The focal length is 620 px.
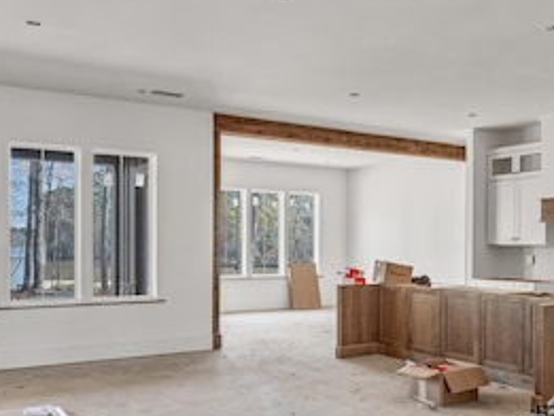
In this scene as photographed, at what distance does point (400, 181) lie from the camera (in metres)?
11.6

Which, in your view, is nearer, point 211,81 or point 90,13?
point 90,13

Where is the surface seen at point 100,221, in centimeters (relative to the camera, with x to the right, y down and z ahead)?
(-192, 17, 675)

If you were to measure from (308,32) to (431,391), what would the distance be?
9.46ft

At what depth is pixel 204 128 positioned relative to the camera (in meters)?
7.36

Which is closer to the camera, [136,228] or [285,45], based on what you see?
[285,45]

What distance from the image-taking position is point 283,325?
9376mm

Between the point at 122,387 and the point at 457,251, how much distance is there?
701 cm

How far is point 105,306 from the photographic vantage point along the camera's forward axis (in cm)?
664

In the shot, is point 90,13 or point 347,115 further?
point 347,115

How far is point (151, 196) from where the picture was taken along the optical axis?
7.00m

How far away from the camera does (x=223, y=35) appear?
4660 millimetres

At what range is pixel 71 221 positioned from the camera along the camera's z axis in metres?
6.56

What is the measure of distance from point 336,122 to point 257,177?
12.5ft

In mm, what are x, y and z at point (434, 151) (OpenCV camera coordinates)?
(2346, -813, 9315)

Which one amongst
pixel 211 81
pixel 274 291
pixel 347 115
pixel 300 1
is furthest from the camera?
pixel 274 291

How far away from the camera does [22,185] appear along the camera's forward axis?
629 centimetres

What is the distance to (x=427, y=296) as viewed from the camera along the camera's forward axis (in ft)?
20.8

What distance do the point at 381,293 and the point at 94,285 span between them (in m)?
3.16

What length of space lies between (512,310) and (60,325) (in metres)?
4.46

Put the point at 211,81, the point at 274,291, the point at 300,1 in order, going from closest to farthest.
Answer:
the point at 300,1, the point at 211,81, the point at 274,291

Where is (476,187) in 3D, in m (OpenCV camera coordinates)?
(2.67, -0.25, 8.31)

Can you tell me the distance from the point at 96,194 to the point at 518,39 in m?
4.42
